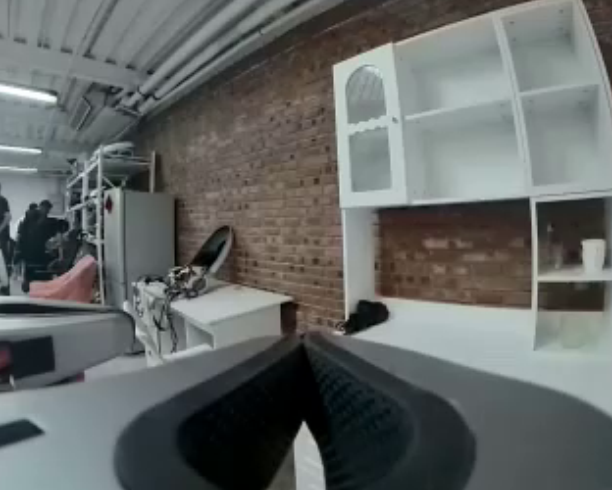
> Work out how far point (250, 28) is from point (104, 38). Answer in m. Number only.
1.64
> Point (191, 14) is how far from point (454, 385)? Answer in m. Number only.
2.79
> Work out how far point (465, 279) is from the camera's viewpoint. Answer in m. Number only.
1.24
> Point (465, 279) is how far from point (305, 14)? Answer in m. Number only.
1.86
